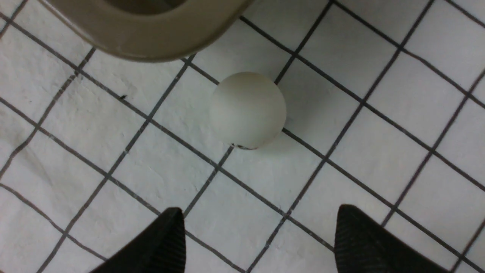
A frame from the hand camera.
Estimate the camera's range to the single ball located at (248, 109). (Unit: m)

Roughly 0.16 m

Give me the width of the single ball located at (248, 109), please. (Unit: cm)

Roughly 4 cm

